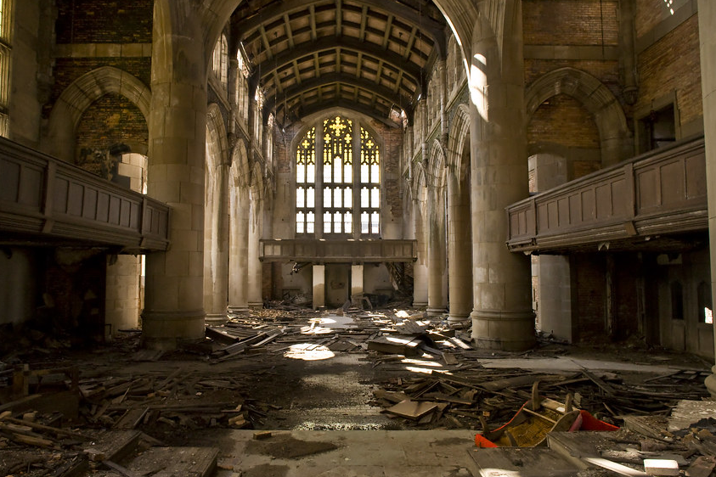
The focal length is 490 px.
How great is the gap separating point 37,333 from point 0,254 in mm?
2111

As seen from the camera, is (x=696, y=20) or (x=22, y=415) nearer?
(x=22, y=415)

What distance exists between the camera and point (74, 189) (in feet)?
26.0

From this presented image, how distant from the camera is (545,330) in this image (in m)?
14.4

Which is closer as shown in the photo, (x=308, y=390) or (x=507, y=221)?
(x=308, y=390)

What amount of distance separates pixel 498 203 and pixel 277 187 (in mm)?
20212

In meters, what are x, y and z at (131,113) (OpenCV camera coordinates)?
(-6.89, -3.80, 14.52)

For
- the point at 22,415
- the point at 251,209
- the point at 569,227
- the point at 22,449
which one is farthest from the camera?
the point at 251,209

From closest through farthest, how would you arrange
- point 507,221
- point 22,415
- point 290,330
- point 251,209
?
point 22,415, point 507,221, point 290,330, point 251,209

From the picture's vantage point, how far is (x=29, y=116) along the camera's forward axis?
13128 millimetres

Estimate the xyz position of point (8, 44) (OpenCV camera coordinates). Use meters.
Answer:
(-9.04, -5.02, 12.25)

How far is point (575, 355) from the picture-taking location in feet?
37.4

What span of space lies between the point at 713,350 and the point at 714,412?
7.46 meters

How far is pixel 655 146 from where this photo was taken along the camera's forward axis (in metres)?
13.4

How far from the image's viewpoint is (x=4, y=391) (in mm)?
5247

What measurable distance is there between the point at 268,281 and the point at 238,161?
31.7 ft

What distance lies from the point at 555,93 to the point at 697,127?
3.82 metres

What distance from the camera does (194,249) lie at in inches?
490

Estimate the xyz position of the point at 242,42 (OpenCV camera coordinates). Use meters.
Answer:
(-4.92, -8.34, 20.52)

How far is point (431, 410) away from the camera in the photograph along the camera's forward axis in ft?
22.9

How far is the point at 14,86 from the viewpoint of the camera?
12513 mm

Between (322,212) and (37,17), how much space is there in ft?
63.9

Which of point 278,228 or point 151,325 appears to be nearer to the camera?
point 151,325
